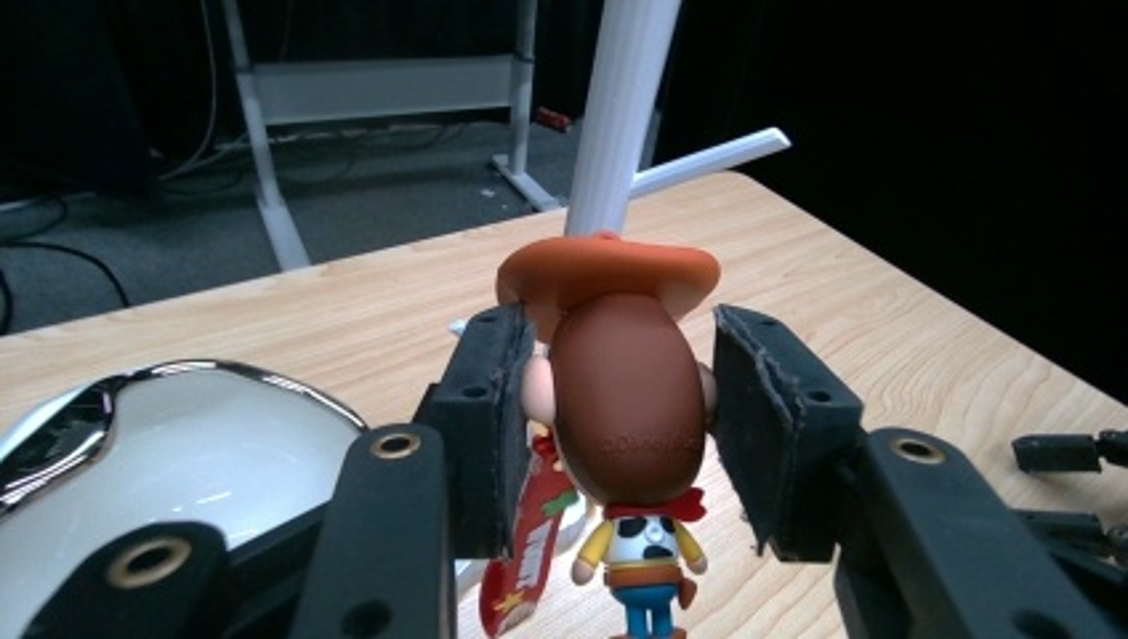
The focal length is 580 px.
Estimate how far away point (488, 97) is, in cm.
173.9
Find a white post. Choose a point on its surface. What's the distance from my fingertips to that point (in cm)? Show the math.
Where the fingertips would meet: pixel (613, 358), depth ≈ 11.4 cm
White post: pixel (637, 27), depth ≈ 15.5 cm
Ahead = object depth - fingertip depth = 15.5 - 11.4 = 4.1 cm
Right of the fingertips ≈ 1.0 cm
Down from the fingertips ≈ -8.6 cm
Straight-line distance = √(ahead² + right² + down²) = √(4.1² + 1.0² + (-8.6)²) = 9.6 cm
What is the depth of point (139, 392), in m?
0.20
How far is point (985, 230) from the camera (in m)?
0.80
